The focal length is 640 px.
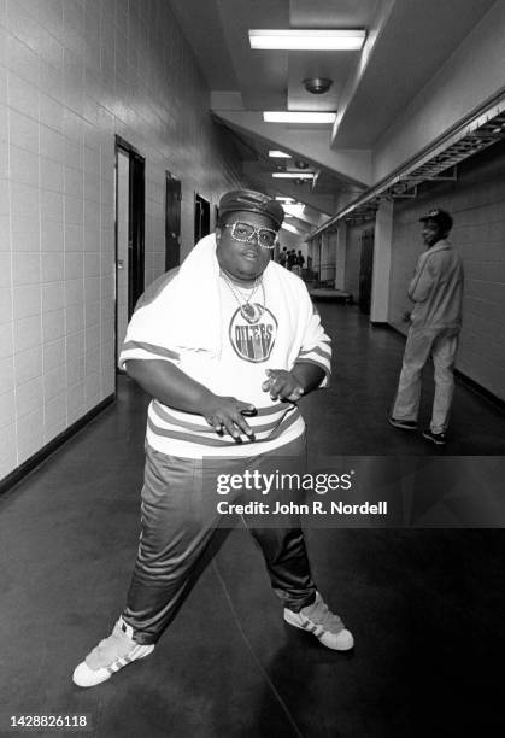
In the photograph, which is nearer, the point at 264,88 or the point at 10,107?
the point at 10,107

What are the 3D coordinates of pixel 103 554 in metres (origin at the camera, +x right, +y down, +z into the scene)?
(-0.62, 0.77, 2.67)

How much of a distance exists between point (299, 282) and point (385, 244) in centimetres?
1066

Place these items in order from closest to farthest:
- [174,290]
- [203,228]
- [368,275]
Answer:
1. [174,290]
2. [203,228]
3. [368,275]

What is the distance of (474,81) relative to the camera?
5.57m

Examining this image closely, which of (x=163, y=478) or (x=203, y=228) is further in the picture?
(x=203, y=228)

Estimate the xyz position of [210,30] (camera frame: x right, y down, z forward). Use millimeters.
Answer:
(-527, -4224, 8055)

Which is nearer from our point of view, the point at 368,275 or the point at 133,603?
the point at 133,603

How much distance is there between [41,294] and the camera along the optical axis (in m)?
3.66

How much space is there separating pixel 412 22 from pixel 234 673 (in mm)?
5346

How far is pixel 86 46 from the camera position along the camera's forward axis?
169 inches

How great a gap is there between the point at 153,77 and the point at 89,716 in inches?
243

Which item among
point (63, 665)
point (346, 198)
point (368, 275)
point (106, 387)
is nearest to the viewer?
point (63, 665)

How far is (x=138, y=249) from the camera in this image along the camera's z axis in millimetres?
6316

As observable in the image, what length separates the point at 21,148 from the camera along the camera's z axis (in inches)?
129

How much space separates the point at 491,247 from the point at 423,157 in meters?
1.12

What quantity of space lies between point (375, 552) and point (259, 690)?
42.5 inches

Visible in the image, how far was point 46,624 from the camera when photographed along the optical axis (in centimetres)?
216

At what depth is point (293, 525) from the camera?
6.31 ft

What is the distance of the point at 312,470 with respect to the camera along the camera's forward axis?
3492 mm

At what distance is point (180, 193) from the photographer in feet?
26.8

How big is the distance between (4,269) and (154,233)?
394 centimetres

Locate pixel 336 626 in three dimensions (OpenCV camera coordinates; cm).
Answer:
(27, 82, 207)
